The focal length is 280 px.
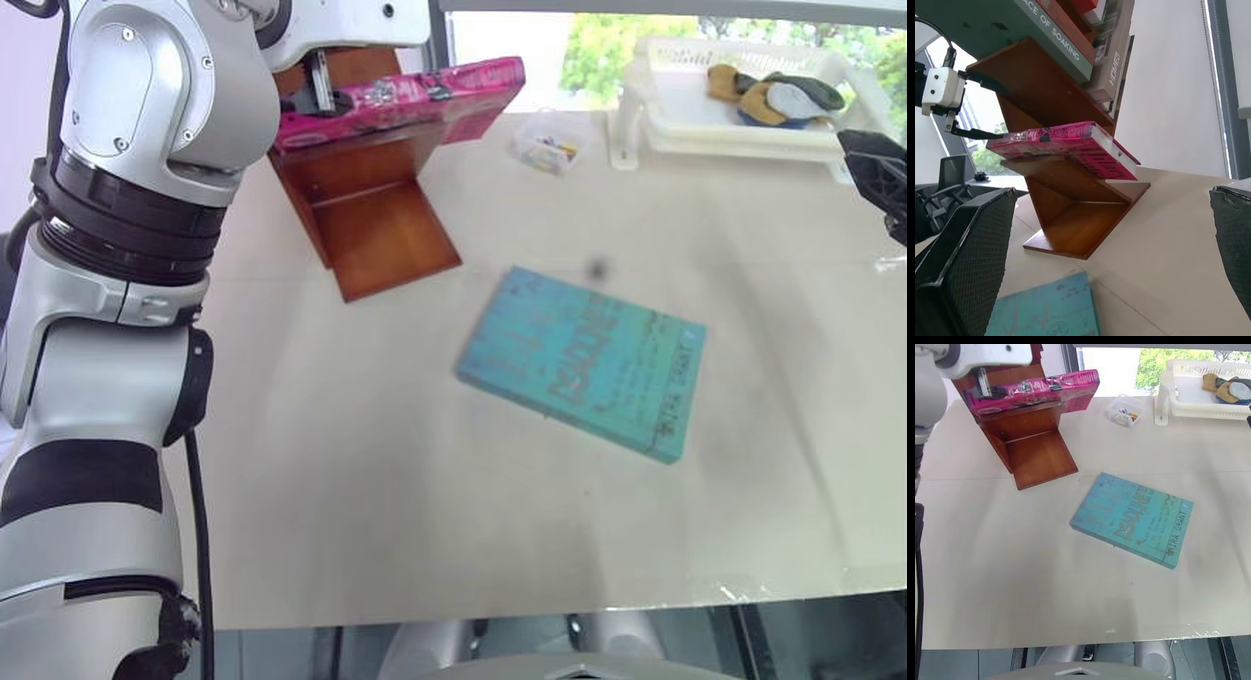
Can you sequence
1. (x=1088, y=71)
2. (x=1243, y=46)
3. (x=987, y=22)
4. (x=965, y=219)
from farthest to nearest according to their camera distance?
(x=1243, y=46)
(x=1088, y=71)
(x=987, y=22)
(x=965, y=219)

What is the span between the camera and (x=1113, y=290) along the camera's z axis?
38.4 cm

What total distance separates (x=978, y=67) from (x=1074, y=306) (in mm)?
383

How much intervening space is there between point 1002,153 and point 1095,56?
23.1cm

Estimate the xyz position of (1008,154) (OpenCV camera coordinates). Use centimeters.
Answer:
(-13.3, -2.4, 49.2)

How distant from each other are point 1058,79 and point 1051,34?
0.089m

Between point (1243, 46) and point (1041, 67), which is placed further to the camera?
point (1243, 46)

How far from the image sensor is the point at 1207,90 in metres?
0.786

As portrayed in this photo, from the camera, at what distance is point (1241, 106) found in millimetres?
747

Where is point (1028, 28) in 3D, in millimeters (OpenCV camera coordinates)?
(-71, -182, 358)

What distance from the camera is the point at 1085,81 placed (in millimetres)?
463

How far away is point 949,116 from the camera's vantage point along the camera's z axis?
1.362ft

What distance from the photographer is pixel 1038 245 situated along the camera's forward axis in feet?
1.757

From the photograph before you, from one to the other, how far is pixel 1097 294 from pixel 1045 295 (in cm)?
7.3

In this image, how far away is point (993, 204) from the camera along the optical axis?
3.21 inches

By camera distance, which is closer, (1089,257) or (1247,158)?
(1089,257)

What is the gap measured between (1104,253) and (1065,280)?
108 millimetres

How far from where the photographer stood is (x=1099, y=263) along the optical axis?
445mm

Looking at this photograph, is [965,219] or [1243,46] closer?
[965,219]

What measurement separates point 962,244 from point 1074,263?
16.65 inches

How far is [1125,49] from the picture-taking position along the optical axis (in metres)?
0.522

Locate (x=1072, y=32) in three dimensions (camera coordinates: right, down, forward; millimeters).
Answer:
(-15, -200, 406)

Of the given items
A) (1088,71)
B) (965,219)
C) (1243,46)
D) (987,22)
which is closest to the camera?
(965,219)
